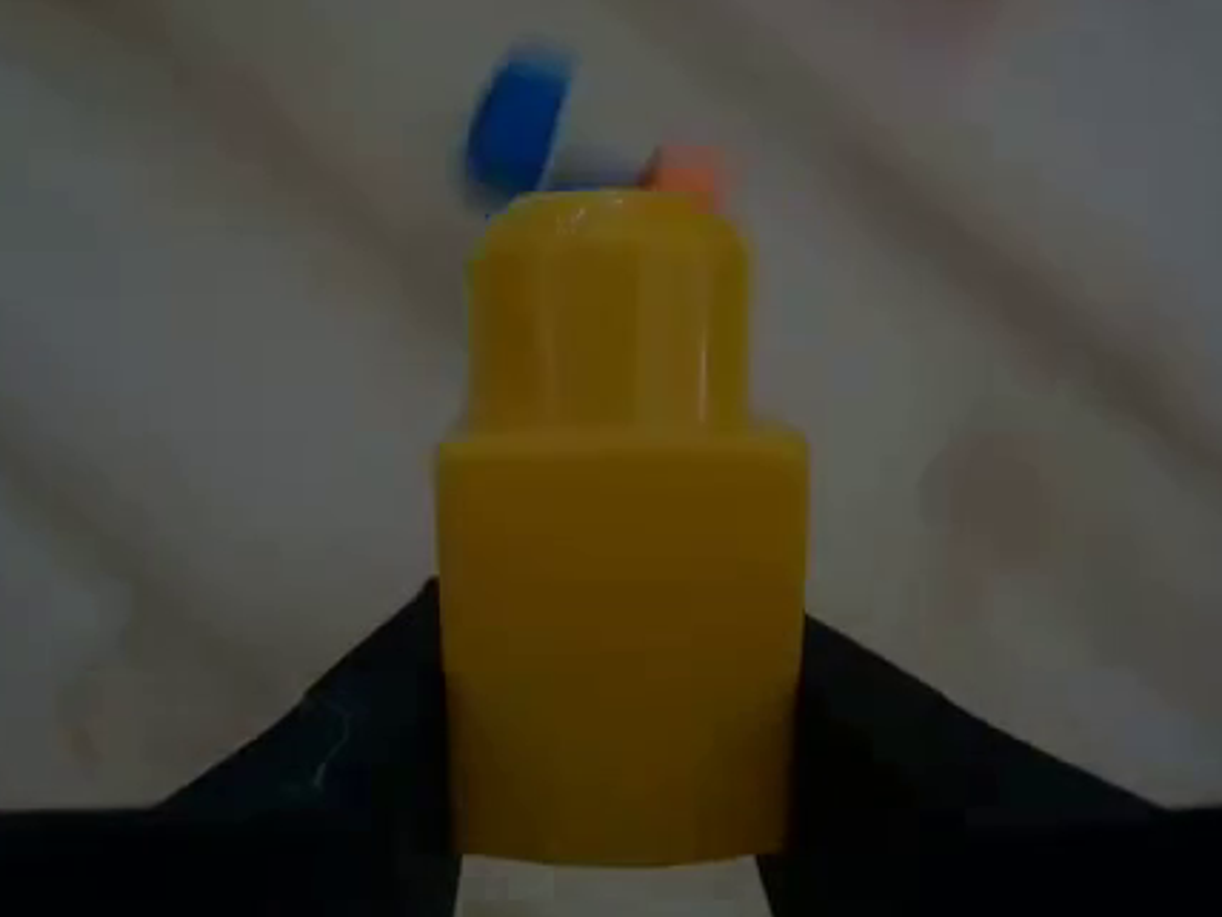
Please work out how wide the yellow block is. I need it in centimetres. No need to be exact. Don't use digits.
three centimetres

Actual length of the yellow block, please. I need it in centimetres. No need to be exact. Don't use digits.
six centimetres

